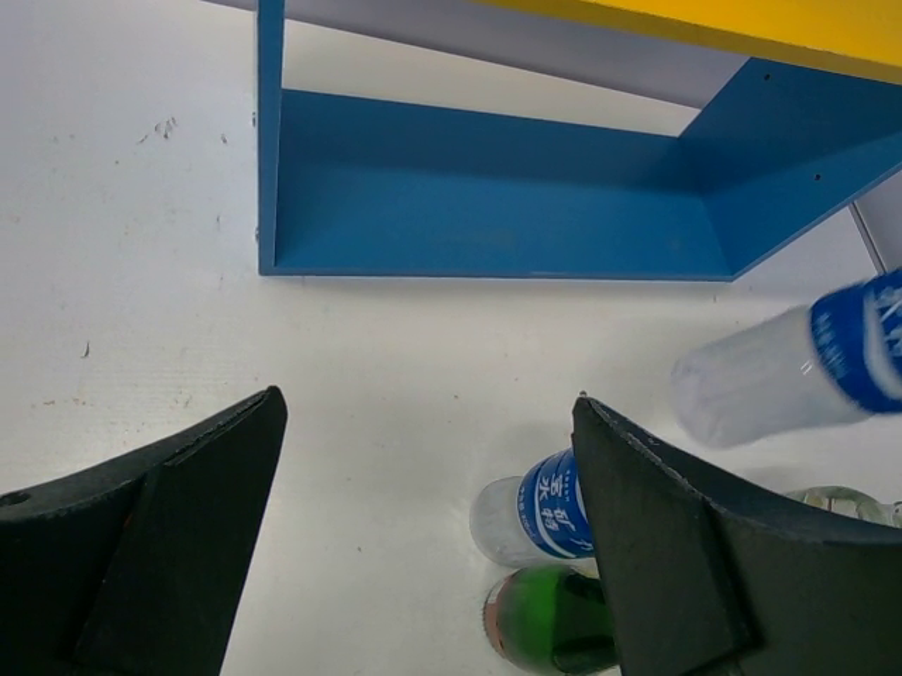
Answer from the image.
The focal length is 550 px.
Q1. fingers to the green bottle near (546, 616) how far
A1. 23.6 centimeters

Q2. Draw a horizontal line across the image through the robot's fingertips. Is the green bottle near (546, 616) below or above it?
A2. below

